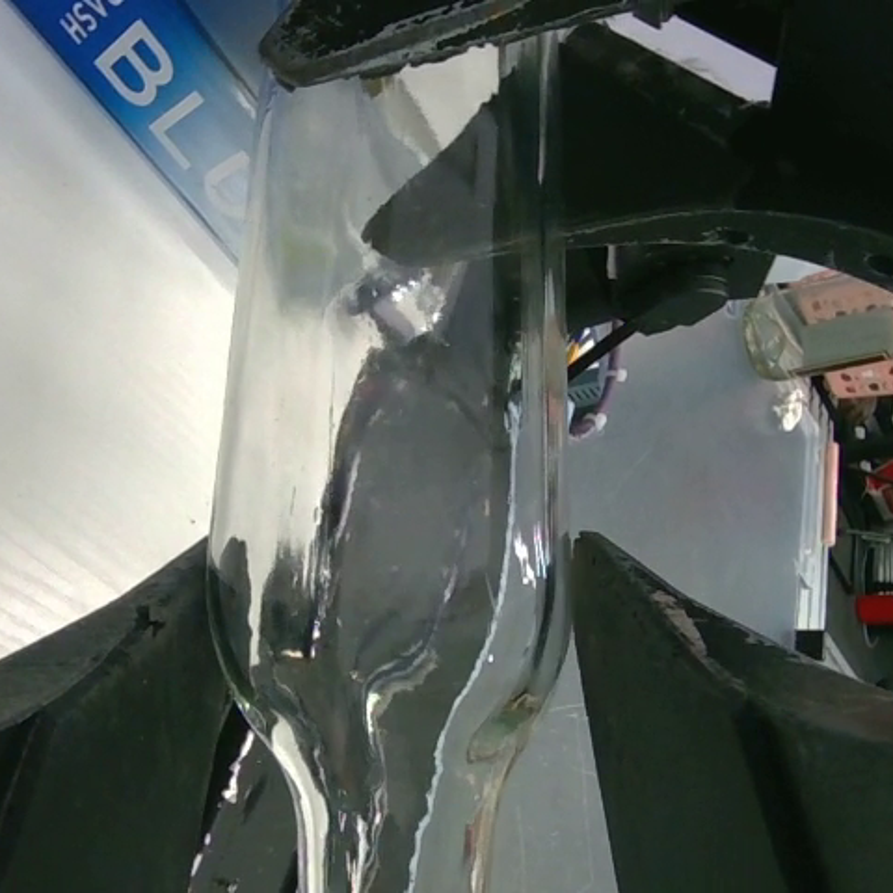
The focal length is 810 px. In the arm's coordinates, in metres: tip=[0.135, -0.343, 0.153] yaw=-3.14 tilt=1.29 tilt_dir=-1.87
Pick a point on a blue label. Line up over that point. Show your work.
Blue label: at (134, 47)
Where the gripper would land: (402, 549)
Gap right in the image ≈ -0.017 m
Gap up in the image ≈ 0.170 m
Image right, in the arm's axes = (cos(yaw), sin(yaw)) = (cos(-3.14), sin(-3.14)) = (-1.000, -0.002)
Image up, in the arm's axes = (-sin(yaw), cos(yaw)) = (0.002, -1.000)
Move = gap right × image right + gap up × image up = -0.017 × (-1.000, -0.002) + 0.170 × (0.002, -1.000) = (0.017, -0.170) m
Goal = tip + move = (0.135, -0.343) + (0.017, -0.170) = (0.152, -0.513) m
Length of the move = √(0.017² + (-0.170)²) = 0.171 m
Lined up to begin with (within 0.02 m)? 0.171 ≥ 0.02, so no
